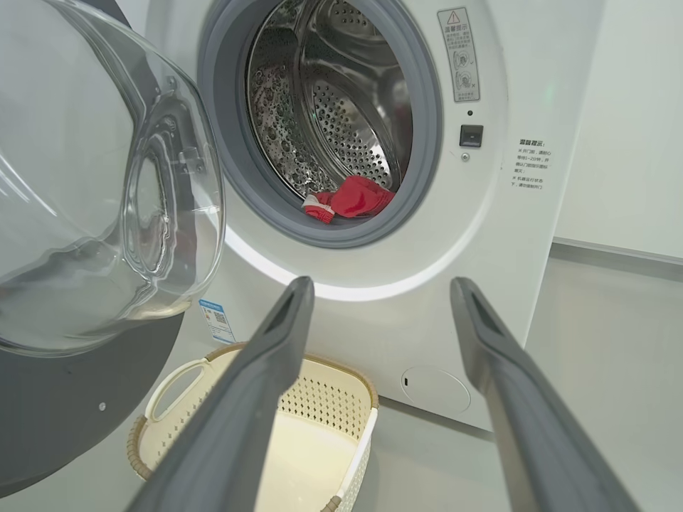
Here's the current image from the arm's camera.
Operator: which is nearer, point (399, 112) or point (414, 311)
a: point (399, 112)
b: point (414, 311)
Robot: b
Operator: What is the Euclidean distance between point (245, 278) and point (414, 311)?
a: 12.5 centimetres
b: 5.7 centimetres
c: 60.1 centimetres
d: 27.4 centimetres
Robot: d
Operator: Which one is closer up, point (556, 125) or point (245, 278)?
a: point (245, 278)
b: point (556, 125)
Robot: b
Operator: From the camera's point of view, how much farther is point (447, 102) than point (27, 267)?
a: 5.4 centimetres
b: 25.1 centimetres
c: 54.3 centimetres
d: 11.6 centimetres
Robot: d
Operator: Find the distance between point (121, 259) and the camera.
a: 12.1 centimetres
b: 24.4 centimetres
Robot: b
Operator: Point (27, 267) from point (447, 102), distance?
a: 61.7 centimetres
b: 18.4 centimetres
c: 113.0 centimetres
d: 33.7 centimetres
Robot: d
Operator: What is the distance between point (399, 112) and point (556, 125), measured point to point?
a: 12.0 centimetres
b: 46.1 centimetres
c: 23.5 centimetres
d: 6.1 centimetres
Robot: b
